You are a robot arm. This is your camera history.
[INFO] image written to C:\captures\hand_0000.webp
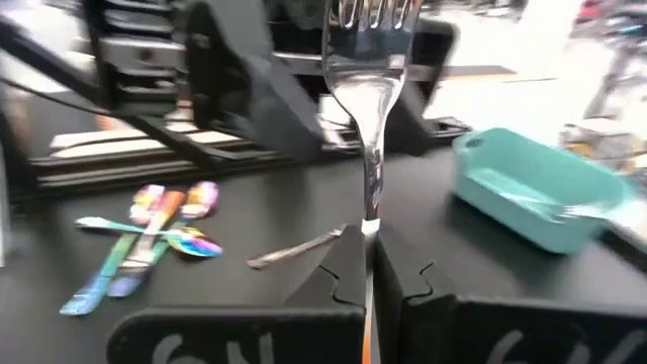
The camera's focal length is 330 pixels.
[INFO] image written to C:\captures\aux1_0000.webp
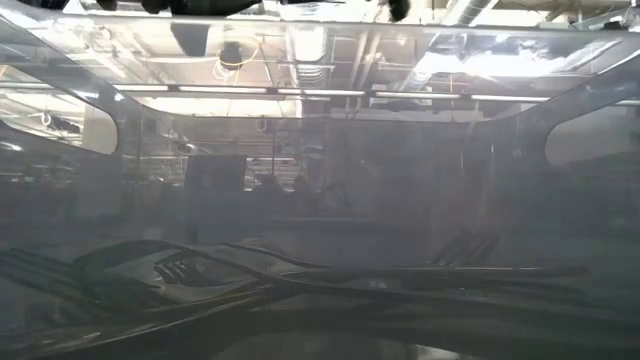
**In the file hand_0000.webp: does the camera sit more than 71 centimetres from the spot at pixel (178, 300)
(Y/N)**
N

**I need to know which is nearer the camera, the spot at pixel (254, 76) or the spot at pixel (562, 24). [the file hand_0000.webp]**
The closer one is the spot at pixel (254, 76).

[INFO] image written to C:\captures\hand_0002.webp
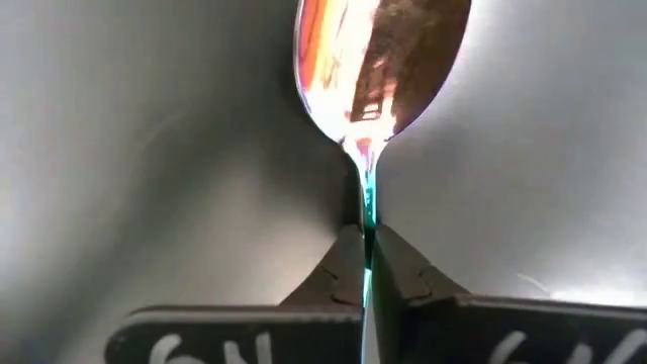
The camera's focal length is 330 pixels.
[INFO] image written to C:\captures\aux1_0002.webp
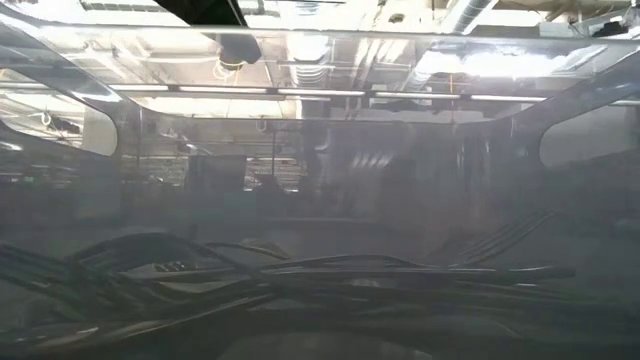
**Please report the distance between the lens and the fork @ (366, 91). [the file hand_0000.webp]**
Roughly 10.1 centimetres.

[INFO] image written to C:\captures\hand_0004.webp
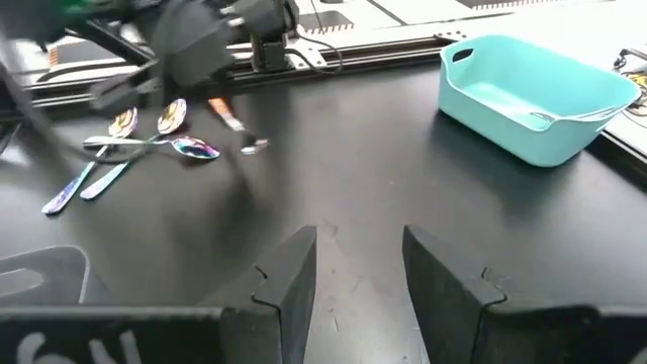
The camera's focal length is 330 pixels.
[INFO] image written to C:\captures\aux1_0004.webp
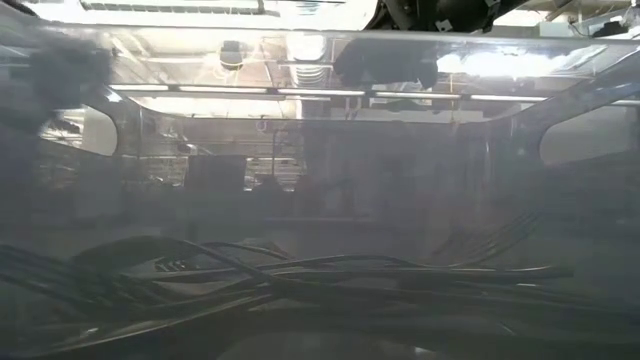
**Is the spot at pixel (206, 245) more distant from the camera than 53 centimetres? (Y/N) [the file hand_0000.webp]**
N

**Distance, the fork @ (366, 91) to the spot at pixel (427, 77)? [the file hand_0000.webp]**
Roughly 11.6 centimetres in a straight line.

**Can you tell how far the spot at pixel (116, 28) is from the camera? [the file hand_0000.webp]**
The camera is 13.5 centimetres from the spot at pixel (116, 28).

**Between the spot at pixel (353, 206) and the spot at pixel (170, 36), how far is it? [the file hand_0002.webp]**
I'd say 6.9 centimetres.

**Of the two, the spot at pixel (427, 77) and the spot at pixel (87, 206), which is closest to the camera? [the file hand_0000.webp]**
That's the spot at pixel (427, 77).

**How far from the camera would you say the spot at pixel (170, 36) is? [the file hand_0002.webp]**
It's about 8.2 centimetres away.

